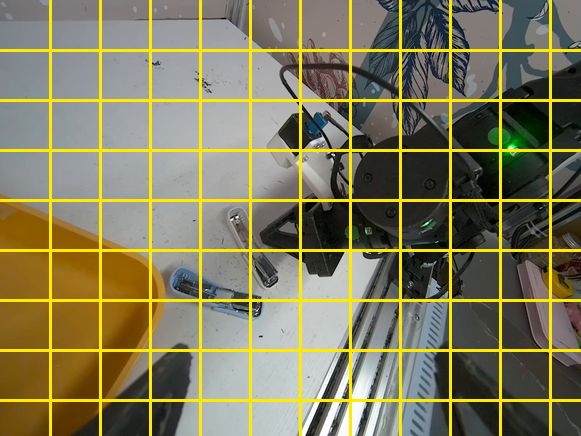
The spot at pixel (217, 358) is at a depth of 28.2 cm.
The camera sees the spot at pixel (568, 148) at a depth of 16.0 cm.
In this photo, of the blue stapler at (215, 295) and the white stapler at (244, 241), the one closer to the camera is the blue stapler.
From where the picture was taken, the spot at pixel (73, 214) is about 31.5 cm away.
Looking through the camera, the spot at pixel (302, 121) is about 24.6 cm away.
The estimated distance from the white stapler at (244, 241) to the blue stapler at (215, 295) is 8.7 cm.
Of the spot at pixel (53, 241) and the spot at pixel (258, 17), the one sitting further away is the spot at pixel (258, 17).
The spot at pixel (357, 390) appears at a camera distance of 31.0 cm.
